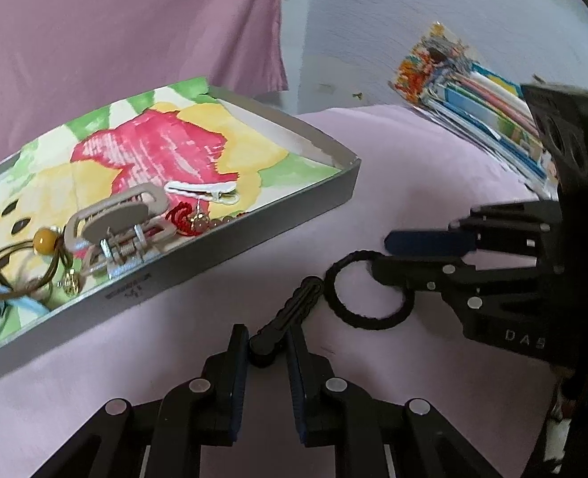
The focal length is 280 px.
grey tray pixel: (251, 241)
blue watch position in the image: blue watch not visible
